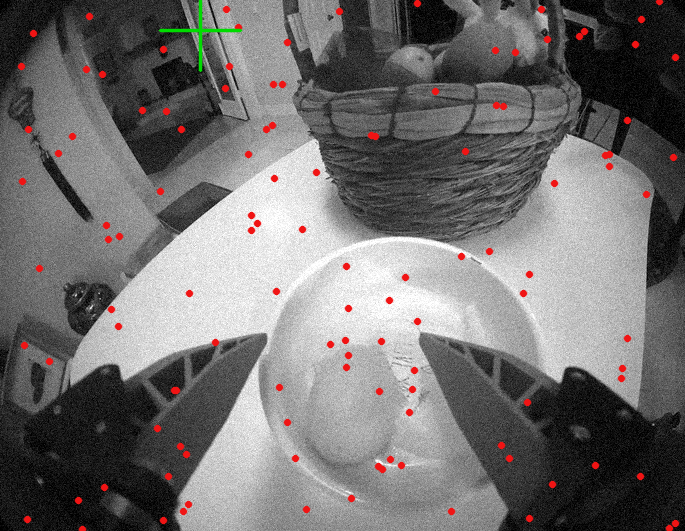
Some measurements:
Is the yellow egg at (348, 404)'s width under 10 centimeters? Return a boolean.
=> true
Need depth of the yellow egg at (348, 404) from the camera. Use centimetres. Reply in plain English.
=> Approximately 10.6 centimeters.
